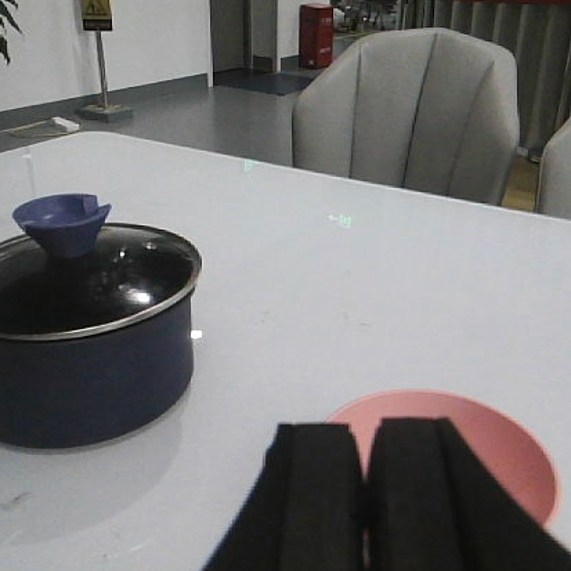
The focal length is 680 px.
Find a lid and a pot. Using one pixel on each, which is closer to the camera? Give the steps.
Lid: pixel (18, 271), depth: about 47.3 cm
Pot: pixel (62, 322), depth: about 41.1 cm
Comparison: 41.1 < 47.3
Closer: pot
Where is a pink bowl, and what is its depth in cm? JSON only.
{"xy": [510, 454], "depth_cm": 39.8}
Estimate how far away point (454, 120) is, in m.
1.391
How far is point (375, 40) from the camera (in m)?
1.443
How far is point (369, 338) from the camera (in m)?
0.599
